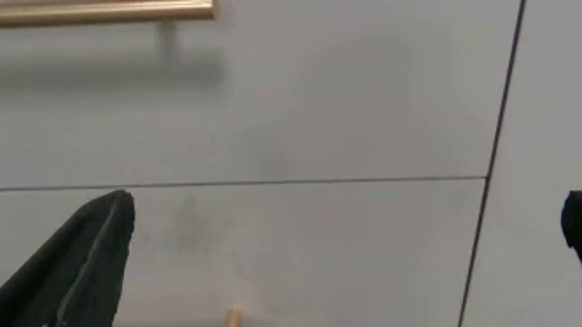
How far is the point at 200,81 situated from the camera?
0.953ft

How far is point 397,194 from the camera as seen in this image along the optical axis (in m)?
0.33

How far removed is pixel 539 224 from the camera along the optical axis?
347 mm

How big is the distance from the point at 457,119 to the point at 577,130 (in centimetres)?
6.6

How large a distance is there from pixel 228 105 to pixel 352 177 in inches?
3.22

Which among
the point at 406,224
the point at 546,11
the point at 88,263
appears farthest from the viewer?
the point at 406,224

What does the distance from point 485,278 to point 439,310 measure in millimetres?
42

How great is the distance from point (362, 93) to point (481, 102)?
6.2 centimetres

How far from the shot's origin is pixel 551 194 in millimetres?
332

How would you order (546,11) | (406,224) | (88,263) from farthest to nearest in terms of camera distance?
1. (406,224)
2. (546,11)
3. (88,263)

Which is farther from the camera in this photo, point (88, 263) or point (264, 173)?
point (264, 173)

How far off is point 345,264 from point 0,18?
0.778 ft

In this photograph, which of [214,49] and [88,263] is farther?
[214,49]

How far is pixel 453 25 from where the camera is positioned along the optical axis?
26.9 centimetres

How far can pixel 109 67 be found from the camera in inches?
11.27

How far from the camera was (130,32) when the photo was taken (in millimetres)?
274

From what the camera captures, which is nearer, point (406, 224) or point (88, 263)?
point (88, 263)

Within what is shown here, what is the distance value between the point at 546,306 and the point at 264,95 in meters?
0.26

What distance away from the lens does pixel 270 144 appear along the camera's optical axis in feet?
1.03

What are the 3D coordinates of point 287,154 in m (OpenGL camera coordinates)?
(-0.001, 0.004, -0.318)

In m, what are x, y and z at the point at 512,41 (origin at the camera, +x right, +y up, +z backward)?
(0.105, 0.057, -0.273)

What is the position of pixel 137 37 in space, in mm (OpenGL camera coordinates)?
(-71, 58, -276)

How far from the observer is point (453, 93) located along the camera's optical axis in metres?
0.29
